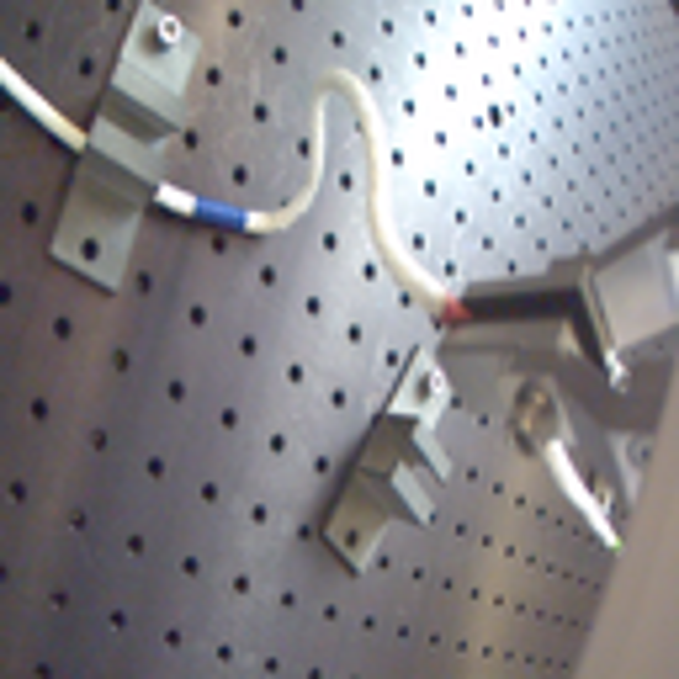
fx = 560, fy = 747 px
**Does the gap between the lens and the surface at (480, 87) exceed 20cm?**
Yes.

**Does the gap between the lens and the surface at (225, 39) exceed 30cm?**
No.

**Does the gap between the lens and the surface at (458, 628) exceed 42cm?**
No.

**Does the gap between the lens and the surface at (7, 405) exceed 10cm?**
Yes.

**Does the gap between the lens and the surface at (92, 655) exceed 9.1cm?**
Yes.

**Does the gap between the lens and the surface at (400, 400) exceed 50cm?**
No.

